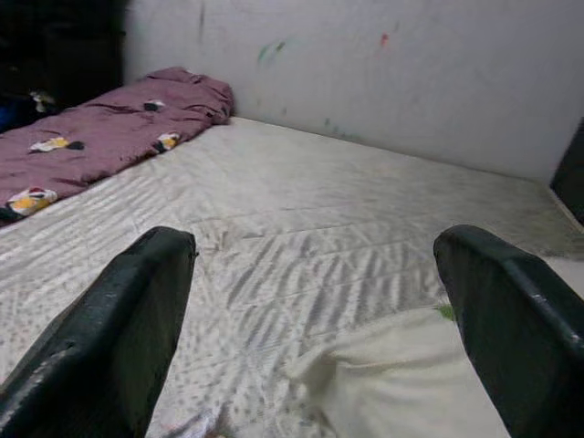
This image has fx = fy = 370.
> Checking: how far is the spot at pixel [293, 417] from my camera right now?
About 46.0cm.
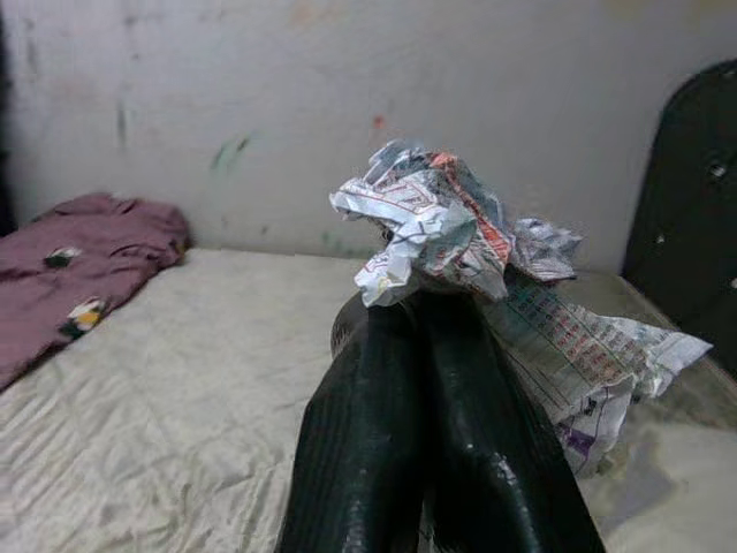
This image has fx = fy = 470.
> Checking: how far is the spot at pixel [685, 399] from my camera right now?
About 79.0cm.
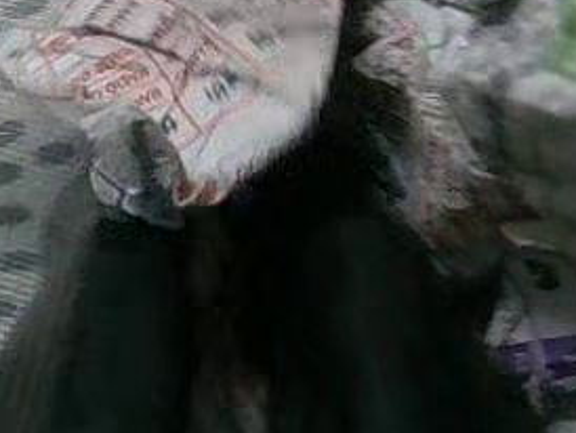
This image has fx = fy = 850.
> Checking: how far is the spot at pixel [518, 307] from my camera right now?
About 9.2cm.
